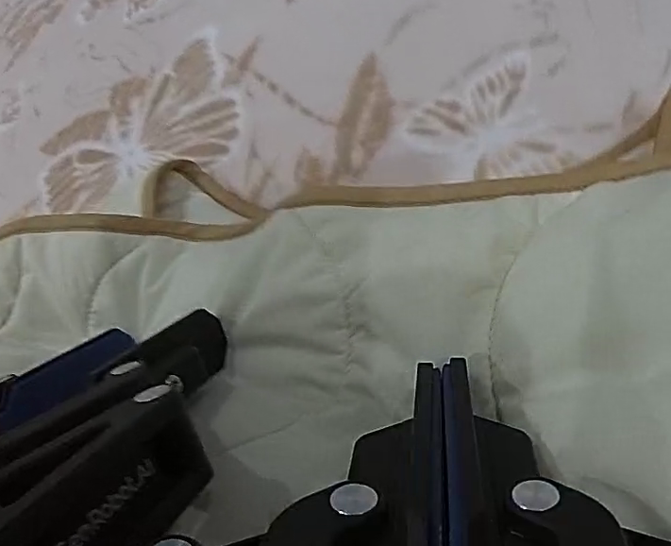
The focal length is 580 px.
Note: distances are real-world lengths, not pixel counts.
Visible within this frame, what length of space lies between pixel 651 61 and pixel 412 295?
0.119 metres

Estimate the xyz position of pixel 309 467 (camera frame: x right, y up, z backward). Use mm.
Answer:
(-7, -46, -135)

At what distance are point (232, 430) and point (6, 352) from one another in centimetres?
10.1

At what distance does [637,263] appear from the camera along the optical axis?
0.107 meters

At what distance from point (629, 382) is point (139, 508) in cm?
9.1

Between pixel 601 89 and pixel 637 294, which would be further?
pixel 601 89

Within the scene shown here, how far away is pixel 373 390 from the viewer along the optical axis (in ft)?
0.452

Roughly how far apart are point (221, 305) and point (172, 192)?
72mm

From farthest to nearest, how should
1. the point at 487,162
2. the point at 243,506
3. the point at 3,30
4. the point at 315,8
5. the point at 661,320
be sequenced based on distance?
the point at 3,30 > the point at 315,8 > the point at 487,162 > the point at 243,506 > the point at 661,320

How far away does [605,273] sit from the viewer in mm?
110

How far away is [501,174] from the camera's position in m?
0.173

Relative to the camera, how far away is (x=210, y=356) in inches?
6.06

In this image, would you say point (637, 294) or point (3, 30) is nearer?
point (637, 294)

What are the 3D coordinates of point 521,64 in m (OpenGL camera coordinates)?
(0.064, 0.074, -0.190)

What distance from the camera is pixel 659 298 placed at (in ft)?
0.335

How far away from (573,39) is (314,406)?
0.152 meters

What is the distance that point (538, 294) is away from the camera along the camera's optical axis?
11.7cm

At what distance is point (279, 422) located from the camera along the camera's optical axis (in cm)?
14.4

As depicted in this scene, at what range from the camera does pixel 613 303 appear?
107 millimetres

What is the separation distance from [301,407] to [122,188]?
143mm

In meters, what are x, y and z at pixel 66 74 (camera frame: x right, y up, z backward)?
(-0.186, 0.127, -0.348)

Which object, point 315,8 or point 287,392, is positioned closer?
point 287,392

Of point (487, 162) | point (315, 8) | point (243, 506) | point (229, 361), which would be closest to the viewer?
point (243, 506)
